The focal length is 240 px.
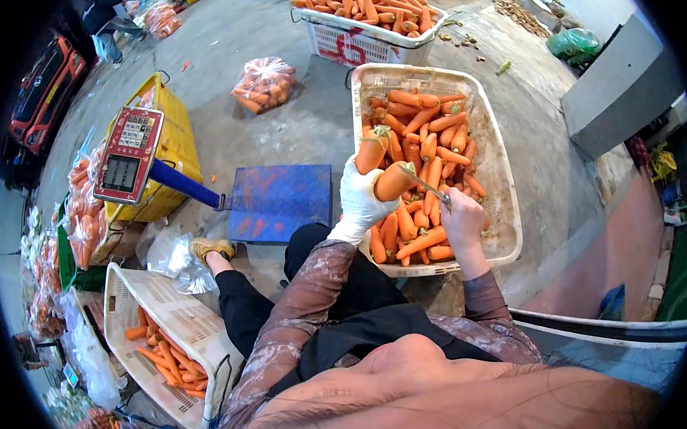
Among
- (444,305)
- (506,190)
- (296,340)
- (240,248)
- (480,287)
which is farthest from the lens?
(240,248)

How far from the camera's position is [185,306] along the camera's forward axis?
2.288 ft

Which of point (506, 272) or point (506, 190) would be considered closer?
point (506, 190)

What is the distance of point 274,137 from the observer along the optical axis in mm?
984

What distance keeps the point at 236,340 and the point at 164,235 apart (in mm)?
632

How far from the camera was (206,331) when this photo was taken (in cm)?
64.8

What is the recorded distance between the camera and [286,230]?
0.825m

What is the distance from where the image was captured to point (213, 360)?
0.516m

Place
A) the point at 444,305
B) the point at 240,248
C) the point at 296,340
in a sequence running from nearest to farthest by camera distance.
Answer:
the point at 296,340 → the point at 444,305 → the point at 240,248

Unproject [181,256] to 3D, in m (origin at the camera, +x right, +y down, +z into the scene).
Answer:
(-0.741, 0.186, 0.868)

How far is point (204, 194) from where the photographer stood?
72.2 centimetres

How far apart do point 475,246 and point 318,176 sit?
62.8 cm

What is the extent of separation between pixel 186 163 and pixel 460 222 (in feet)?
3.299

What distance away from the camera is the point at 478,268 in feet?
1.236

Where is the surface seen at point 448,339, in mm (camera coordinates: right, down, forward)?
(124, 149, 230)

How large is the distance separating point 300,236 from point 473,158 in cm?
67.0

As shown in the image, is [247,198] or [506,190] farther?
[247,198]

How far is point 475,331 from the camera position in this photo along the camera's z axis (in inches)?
8.99

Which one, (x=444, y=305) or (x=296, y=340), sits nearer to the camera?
(x=296, y=340)

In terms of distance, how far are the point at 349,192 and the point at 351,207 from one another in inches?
1.13

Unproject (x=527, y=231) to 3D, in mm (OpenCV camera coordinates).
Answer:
(868, 73, 857)

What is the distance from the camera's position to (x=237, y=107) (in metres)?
1.033

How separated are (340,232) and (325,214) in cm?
42.0
